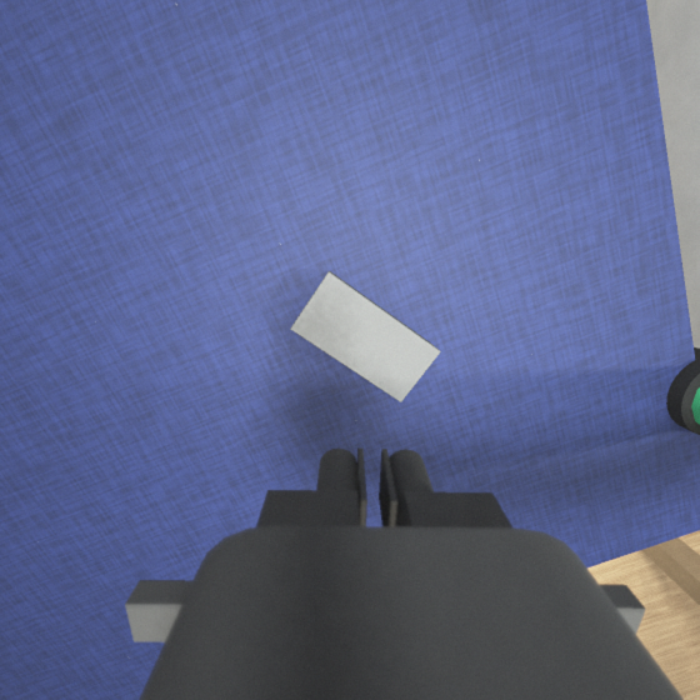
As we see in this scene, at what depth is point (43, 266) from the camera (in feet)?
1.06

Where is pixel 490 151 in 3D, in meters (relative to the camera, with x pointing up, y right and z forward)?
(0.180, 0.128, 0.311)

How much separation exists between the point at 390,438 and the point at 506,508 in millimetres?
172

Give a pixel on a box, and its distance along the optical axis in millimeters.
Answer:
(364,338), 312 millimeters

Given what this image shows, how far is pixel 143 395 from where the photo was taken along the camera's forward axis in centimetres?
35.7

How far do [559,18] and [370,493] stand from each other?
1.585 ft

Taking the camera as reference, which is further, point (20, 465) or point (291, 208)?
point (20, 465)

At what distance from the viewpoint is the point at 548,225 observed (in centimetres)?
32.9

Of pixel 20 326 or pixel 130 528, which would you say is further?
pixel 130 528

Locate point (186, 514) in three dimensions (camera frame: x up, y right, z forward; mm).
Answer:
(-190, -189, 395)

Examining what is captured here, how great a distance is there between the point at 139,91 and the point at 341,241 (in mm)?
210

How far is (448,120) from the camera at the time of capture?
0.996 ft

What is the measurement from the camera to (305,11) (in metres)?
0.28

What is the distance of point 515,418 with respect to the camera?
14.93 inches

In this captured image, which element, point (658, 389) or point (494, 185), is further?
point (658, 389)

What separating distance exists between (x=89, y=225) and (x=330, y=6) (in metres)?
0.28

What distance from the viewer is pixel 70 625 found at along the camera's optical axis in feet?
1.41

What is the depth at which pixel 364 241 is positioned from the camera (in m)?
0.33
